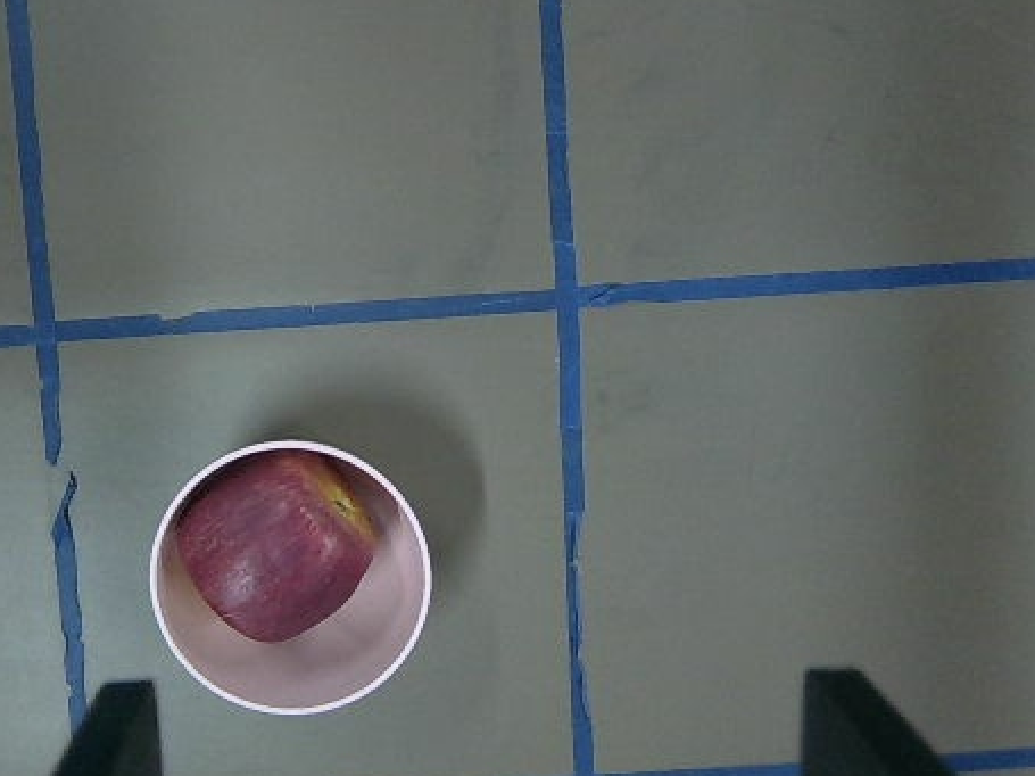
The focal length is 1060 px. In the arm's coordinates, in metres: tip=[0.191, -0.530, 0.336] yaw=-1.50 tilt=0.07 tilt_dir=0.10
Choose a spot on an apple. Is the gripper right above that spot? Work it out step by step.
Apple: pixel (278, 538)
Where the gripper would land: (430, 419)
Error right in the picture ≈ -0.068 m
Error up in the picture ≈ -0.046 m
Picture right, in the arm's axes = (cos(yaw), sin(yaw)) = (cos(-1.50), sin(-1.50)) = (0.071, -0.997)
Picture up, in the arm's axes = (-sin(yaw), cos(yaw)) = (0.997, 0.071)
Move = error right × picture right + error up × picture up = -0.068 × (0.071, -0.997) + (-0.046) × (0.997, 0.071) = (-0.051, 0.065) m
Target = tip + move = (0.191, -0.530) + (-0.051, 0.065) = (0.140, -0.465) m
Distance to move = √((-0.051)² + 0.065²) = 0.083 m
Lined up (within 0.02 m)? 0.083 ≥ 0.02, so no
